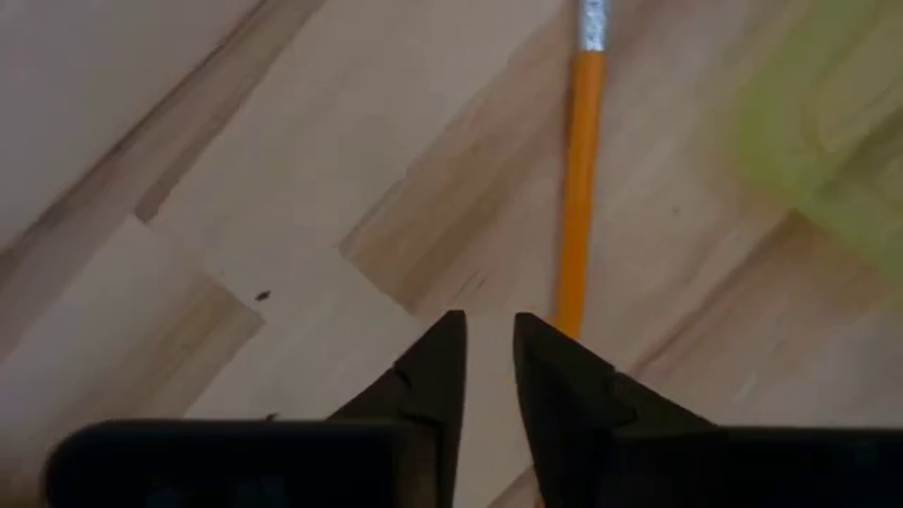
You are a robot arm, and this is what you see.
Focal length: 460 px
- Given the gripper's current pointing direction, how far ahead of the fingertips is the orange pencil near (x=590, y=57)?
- ~3.6 centimetres
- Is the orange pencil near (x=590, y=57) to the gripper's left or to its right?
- right
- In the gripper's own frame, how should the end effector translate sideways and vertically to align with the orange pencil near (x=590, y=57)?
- right: 2.6 centimetres, up: 6.5 centimetres
